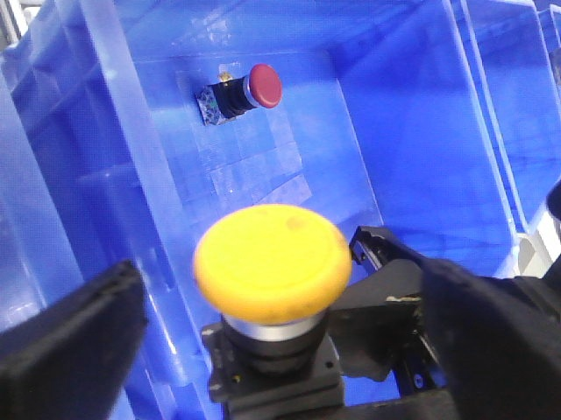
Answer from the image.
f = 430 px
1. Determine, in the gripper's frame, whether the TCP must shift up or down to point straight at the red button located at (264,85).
up
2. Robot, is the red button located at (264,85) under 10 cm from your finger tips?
no
